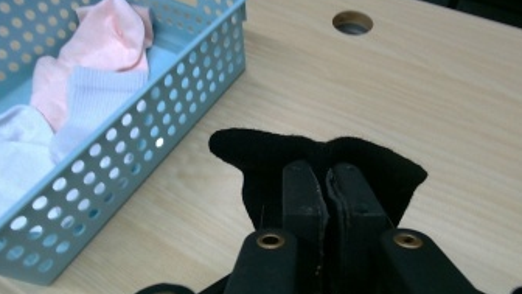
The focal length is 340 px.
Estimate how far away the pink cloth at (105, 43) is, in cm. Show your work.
Physical span ≈ 14.2 cm
Edge pixels: (33, 93), (148, 14)
Span in pixels = sqrt((148 - 33)^2 + (93 - 14)^2) = 140 px
Depth = focal length * physical span / span in pixels = 340 * 14.2 / 140 = 34.5 cm
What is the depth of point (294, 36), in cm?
39.3
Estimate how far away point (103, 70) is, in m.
0.322
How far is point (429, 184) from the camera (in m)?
0.289
